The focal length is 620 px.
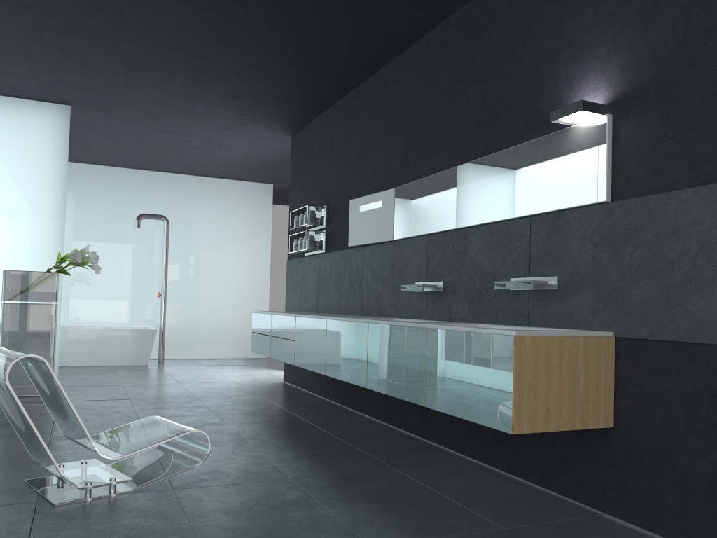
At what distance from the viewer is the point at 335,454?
4.95 metres

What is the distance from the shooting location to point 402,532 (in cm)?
329

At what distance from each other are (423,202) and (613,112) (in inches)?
86.6

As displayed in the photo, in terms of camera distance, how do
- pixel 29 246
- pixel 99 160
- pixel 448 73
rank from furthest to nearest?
pixel 99 160 → pixel 29 246 → pixel 448 73

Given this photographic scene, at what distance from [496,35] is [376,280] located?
9.00 ft

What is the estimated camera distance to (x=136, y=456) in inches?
175

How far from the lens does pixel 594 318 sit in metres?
3.80

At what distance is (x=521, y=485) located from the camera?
4239 mm

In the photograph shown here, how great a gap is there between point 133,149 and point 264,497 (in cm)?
853

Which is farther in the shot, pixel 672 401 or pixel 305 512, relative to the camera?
pixel 305 512

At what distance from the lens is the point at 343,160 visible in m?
7.66

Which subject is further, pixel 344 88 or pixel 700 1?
pixel 344 88

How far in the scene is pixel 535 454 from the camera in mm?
4254

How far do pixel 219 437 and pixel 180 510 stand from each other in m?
1.95

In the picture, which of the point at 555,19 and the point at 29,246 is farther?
the point at 29,246

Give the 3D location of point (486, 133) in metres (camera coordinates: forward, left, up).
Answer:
(4.93, -1.02, 1.18)

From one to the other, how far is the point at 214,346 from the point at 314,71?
7.45 m

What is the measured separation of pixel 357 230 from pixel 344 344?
1.82 m

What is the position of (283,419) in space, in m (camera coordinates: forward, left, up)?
(6.38, 0.77, -1.41)

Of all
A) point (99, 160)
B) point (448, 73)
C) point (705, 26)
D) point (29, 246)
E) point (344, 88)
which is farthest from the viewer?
point (99, 160)

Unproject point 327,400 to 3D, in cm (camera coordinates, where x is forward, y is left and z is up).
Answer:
(777, 39, -147)

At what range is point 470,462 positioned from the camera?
4.83m

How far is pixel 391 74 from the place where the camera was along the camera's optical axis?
655cm
